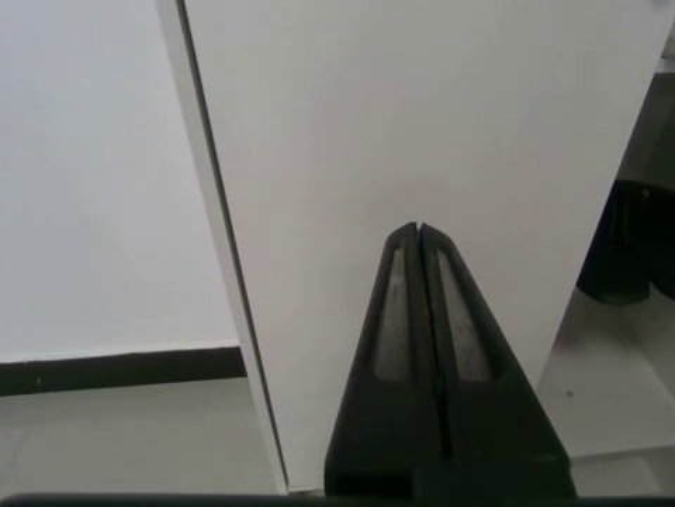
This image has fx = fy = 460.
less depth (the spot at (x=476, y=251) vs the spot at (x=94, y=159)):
The spot at (x=476, y=251).
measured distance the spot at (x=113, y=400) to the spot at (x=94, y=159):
39 centimeters.
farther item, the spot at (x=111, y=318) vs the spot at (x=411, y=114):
The spot at (x=111, y=318).
